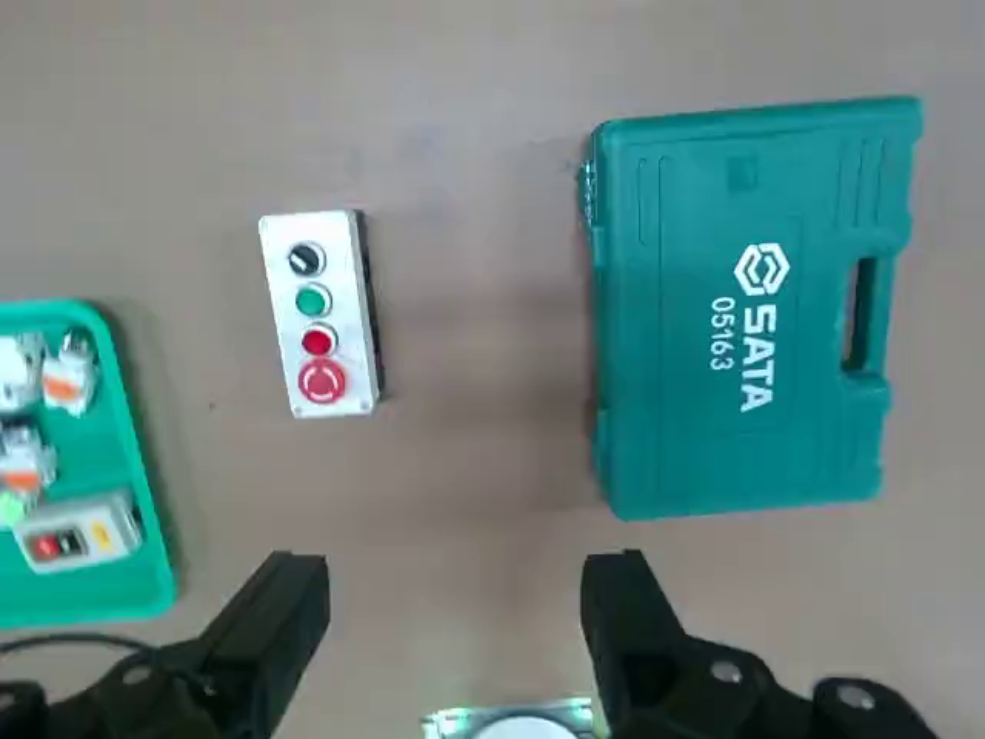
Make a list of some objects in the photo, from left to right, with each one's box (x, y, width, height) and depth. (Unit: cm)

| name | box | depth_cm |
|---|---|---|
| green plastic tray | [0, 300, 175, 327] | 58.7 |
| white electrical component | [0, 333, 45, 80] | 53.3 |
| white electrical component | [0, 423, 57, 70] | 56.2 |
| white electrical component | [12, 490, 131, 84] | 56.3 |
| white electrical component | [259, 211, 121, 206] | 47.5 |
| teal plastic tool case | [580, 97, 340, 422] | 47.6 |

